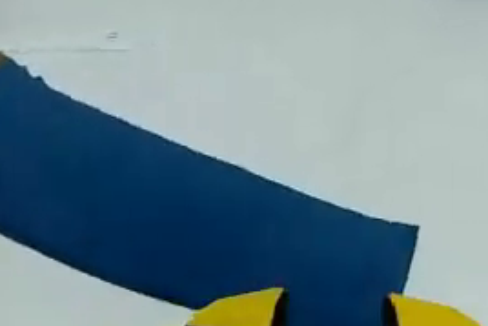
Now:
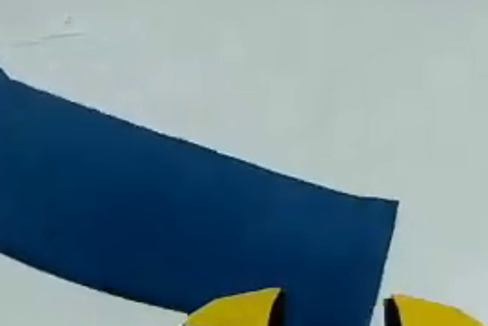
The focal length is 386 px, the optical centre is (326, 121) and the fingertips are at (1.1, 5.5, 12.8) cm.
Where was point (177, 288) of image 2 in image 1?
[207, 293]
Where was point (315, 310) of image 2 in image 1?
[333, 321]
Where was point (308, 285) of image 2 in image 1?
[326, 296]
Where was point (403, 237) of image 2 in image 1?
[422, 260]
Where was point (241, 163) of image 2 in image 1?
[268, 182]
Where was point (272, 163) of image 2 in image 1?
[299, 184]
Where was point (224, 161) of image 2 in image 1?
[252, 179]
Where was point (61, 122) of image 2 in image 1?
[97, 132]
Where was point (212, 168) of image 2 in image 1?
[239, 184]
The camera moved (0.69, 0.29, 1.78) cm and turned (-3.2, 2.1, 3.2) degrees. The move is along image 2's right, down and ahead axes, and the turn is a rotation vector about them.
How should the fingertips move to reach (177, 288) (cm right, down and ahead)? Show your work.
In image 1: (207, 293)
Lens distortion: too large to triangulate
Depth by eye: about 14.9 cm
Right of the camera: about -6.5 cm
Down from the camera: about 7.4 cm
Offset = (right, down, depth) - fingertips = (-6.5, 7.4, 14.9) - (1.1, 5.5, 12.8) = (-7.6, 1.9, 2.1) cm
Would the fingertips close on that exact spot? no
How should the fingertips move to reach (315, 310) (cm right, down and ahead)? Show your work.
In image 1: (333, 321)
Lens distortion: too large to triangulate
Depth by eye: about 15.2 cm
Right of the camera: about -0.4 cm
Down from the camera: about 8.2 cm
Offset = (right, down, depth) - fingertips = (-0.4, 8.2, 15.2) - (1.1, 5.5, 12.8) = (-1.5, 2.7, 2.4) cm
Would the fingertips close on that exact spot? no
